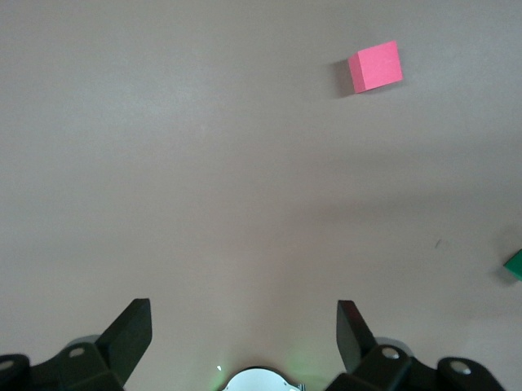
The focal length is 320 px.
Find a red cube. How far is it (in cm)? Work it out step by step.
Pixel: (373, 65)
Edges: (351, 74), (399, 60)
Apparent span = sqrt((399 - 351)^2 + (74 - 60)^2) = 50 px
Actual span ≈ 7.6 cm
Depth = focal length * actual span / apparent span = 320 * 7.6 / 50 = 48.6 cm
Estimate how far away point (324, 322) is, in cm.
65.7
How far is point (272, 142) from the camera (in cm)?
57.0
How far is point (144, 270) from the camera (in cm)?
63.4
